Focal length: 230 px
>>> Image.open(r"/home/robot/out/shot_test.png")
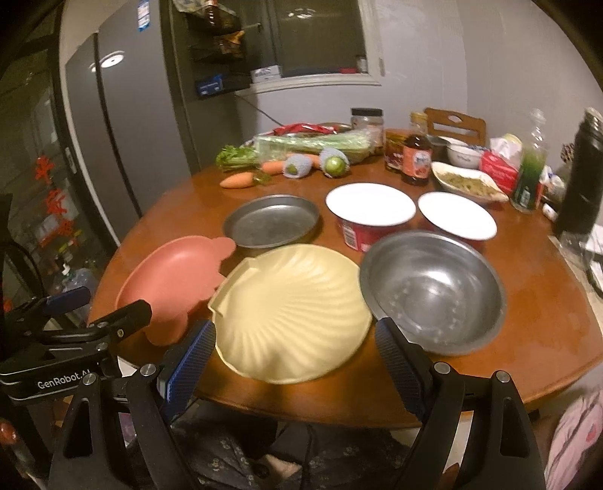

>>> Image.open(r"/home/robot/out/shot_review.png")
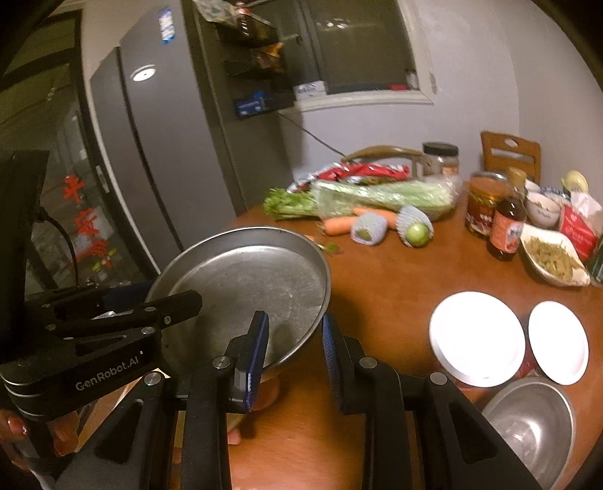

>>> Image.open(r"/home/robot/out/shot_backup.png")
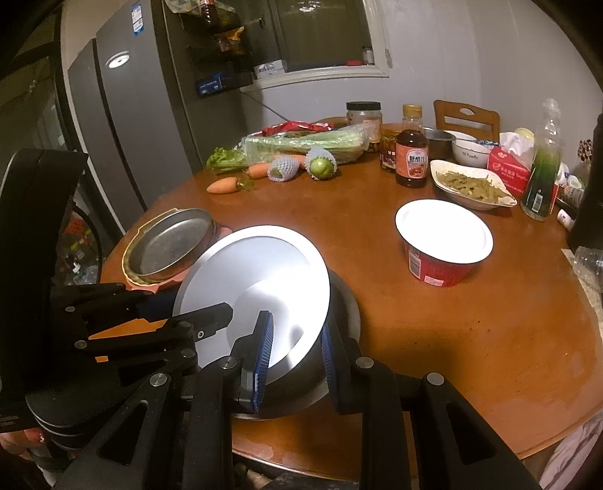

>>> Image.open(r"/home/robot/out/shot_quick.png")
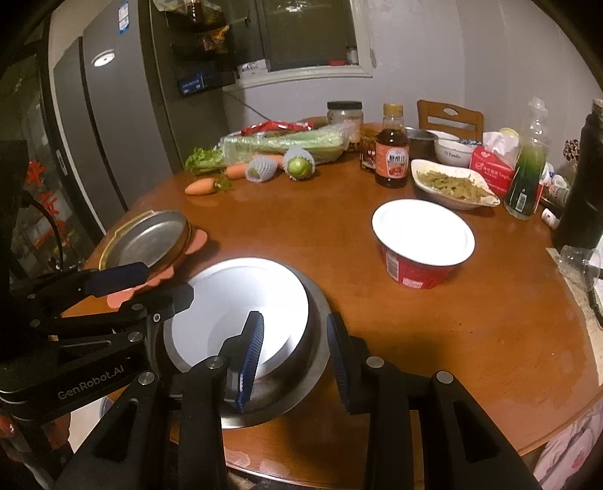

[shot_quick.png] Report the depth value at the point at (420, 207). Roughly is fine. 237 millimetres
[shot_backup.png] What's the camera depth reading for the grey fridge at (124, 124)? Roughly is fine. 788 millimetres
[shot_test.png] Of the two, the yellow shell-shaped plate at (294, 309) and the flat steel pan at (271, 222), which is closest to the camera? the yellow shell-shaped plate
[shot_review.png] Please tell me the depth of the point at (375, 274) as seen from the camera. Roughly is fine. 333 millimetres
